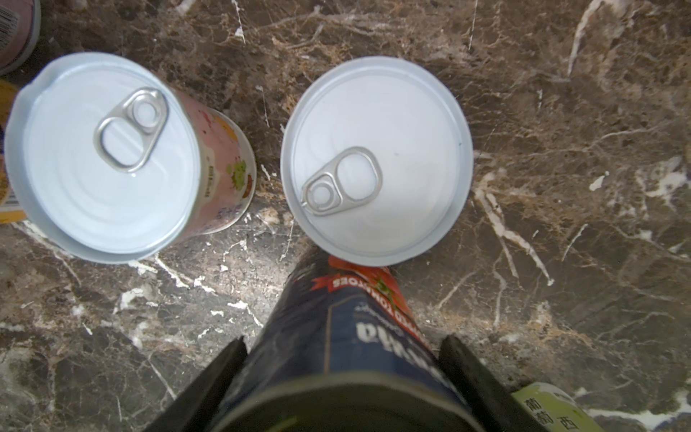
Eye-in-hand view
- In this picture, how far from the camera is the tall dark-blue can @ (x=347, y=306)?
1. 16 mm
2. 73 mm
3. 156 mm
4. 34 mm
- 2. 73 mm
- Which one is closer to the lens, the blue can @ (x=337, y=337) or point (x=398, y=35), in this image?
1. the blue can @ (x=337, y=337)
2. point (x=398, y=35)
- 1. the blue can @ (x=337, y=337)
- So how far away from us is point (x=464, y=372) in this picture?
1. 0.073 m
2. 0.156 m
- 1. 0.073 m
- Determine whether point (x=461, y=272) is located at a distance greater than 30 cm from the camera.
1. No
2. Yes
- 1. No
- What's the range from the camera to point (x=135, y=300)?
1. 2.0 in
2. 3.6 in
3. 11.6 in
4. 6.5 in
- 4. 6.5 in
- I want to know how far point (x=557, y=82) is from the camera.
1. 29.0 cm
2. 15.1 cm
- 2. 15.1 cm
